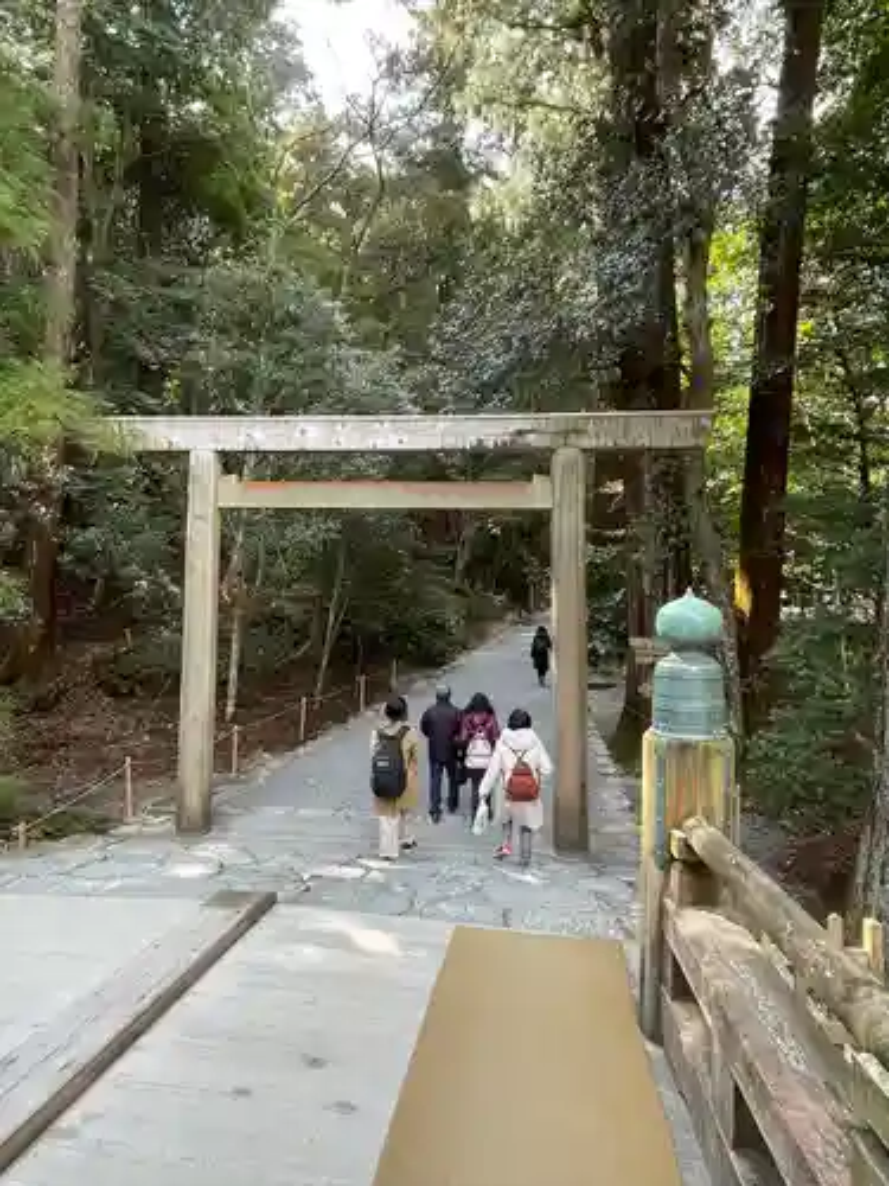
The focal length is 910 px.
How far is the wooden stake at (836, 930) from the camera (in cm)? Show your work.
Opposite edges: (836, 912), (836, 947)
Real span ≈ 9.4 cm
Span in the image = 947 - 912 = 35 px
Distance = focal length * real span / span in the image = 910 * 9.4 / 35 = 244.4 cm
